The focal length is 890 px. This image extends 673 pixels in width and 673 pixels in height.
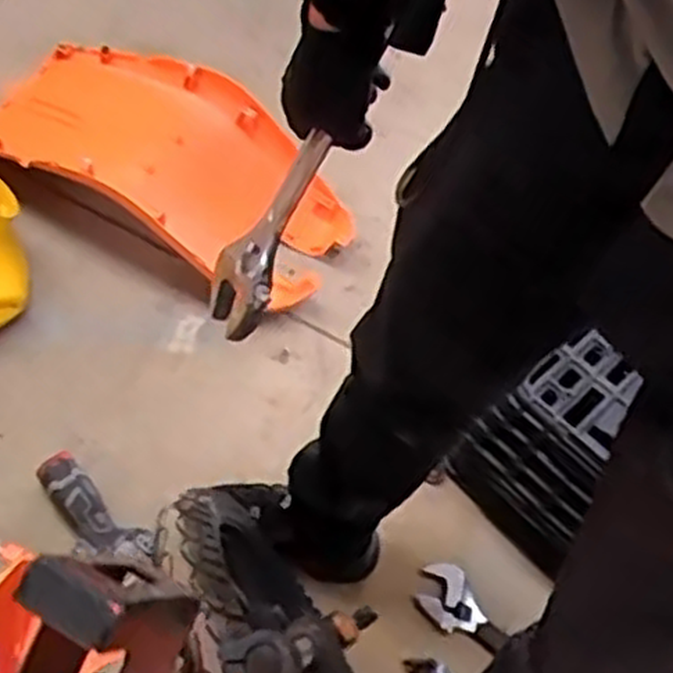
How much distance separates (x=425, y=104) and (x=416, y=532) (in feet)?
2.15

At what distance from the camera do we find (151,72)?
4.708 feet

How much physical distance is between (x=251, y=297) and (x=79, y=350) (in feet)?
1.78

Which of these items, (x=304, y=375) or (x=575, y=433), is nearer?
(x=575, y=433)

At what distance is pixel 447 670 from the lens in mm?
1100

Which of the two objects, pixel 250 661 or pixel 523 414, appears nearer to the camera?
pixel 250 661

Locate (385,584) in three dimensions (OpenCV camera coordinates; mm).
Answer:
(59, 307, 1132)

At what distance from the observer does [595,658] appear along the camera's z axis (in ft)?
2.09

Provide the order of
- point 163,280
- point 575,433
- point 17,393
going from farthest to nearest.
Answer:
point 163,280
point 17,393
point 575,433

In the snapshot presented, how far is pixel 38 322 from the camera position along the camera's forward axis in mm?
1228

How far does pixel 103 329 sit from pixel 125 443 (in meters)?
0.17

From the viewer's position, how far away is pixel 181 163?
1.36 m

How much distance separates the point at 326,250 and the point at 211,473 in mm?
415

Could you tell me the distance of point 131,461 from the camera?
1167mm

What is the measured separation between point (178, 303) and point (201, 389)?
0.15 meters

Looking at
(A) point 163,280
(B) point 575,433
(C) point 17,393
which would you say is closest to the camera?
(B) point 575,433

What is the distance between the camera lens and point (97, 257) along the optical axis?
1.26 meters

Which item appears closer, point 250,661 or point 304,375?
point 250,661

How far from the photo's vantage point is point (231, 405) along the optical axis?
1.24 m

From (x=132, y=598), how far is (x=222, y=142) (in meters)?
1.11

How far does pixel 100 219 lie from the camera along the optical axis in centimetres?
128.4

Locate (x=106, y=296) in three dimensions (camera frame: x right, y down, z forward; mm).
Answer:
(-331, -57, 1253)

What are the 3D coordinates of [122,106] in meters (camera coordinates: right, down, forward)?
(-0.341, -0.367, 1.373)
